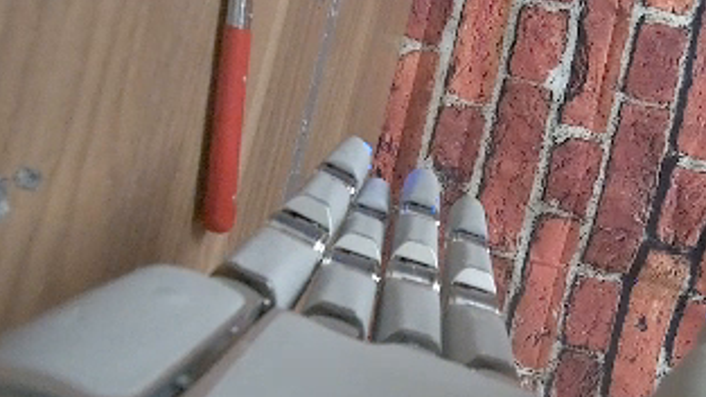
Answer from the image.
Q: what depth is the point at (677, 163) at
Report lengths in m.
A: 0.517 meters.
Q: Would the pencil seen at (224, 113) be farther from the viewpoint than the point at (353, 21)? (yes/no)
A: No.
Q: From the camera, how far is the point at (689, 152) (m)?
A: 0.513 meters.
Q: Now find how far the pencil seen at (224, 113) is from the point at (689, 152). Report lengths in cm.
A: 51.7 centimeters.
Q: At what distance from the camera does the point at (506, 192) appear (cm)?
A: 57.1 centimeters.
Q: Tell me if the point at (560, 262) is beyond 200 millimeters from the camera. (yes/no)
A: Yes.
